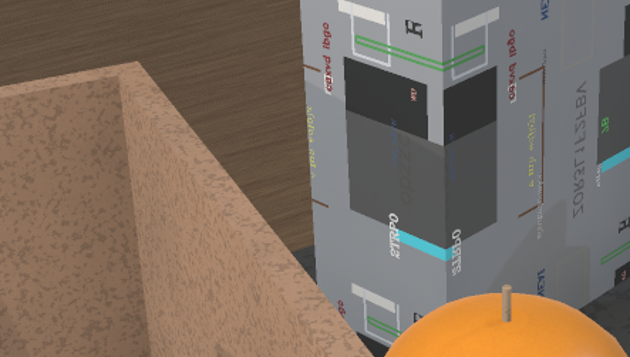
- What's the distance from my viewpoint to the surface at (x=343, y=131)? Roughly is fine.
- Around 50 centimetres.
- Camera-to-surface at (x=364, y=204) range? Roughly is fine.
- 51 centimetres.
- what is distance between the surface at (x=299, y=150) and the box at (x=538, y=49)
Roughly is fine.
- I get 167 centimetres.
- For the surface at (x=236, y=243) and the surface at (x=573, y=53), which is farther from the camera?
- Looks like the surface at (x=573, y=53).
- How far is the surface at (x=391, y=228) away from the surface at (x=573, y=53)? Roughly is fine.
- The distance is about 8 centimetres.
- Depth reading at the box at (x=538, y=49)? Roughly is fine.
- About 49 centimetres from the camera.
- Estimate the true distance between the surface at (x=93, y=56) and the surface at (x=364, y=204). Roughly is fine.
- About 205 centimetres apart.
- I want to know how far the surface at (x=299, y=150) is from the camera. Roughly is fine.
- Its depth is about 216 centimetres.
